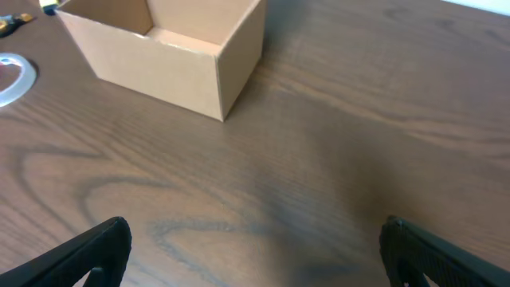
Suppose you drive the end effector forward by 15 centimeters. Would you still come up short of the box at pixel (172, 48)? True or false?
True

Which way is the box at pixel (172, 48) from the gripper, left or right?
Left

